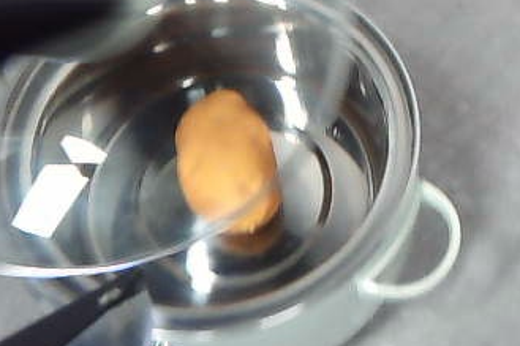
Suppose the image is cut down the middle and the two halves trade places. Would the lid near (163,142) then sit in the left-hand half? no
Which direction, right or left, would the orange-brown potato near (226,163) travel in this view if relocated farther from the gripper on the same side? left
